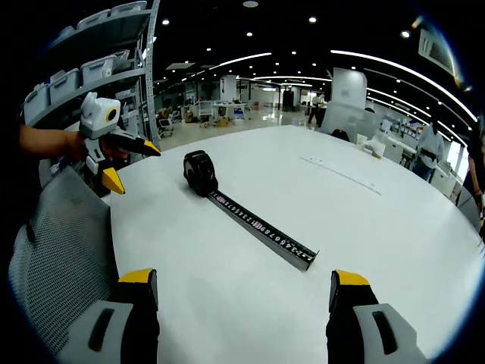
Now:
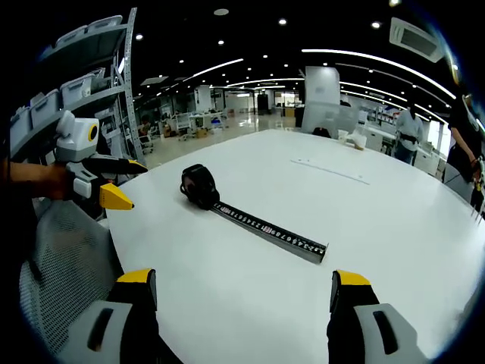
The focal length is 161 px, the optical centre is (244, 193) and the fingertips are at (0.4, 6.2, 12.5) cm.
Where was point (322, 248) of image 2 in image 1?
[311, 255]
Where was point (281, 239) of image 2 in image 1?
[269, 237]
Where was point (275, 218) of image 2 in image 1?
[270, 215]
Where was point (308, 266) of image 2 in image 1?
[292, 272]
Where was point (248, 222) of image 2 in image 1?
[239, 215]
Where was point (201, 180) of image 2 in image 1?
[200, 166]
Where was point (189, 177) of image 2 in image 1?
[190, 162]
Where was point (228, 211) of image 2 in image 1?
[223, 200]
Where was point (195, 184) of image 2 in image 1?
[194, 170]
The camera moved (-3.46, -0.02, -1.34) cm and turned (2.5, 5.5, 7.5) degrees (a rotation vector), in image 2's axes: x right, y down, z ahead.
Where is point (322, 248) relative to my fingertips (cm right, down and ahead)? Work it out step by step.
Same point in image 1: (311, 255)
Lens distortion: too large to triangulate
Depth ≈ 21.0 cm
Right of the camera ≈ 11.6 cm
Down from the camera ≈ 8.2 cm
Offset = (right, down, depth) - fingertips = (11.6, 8.2, 21.0) - (0.4, 6.2, 12.5) = (11.2, 2.0, 8.5) cm
Would the fingertips close on that exact spot? no
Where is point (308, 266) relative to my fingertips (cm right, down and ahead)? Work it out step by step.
Same point in image 1: (292, 272)
Lens distortion: too large to triangulate
Depth ≈ 20.2 cm
Right of the camera ≈ 9.2 cm
Down from the camera ≈ 10.5 cm
Offset = (right, down, depth) - fingertips = (9.2, 10.5, 20.2) - (0.4, 6.2, 12.5) = (8.8, 4.3, 7.7) cm
Would the fingertips close on that exact spot? no
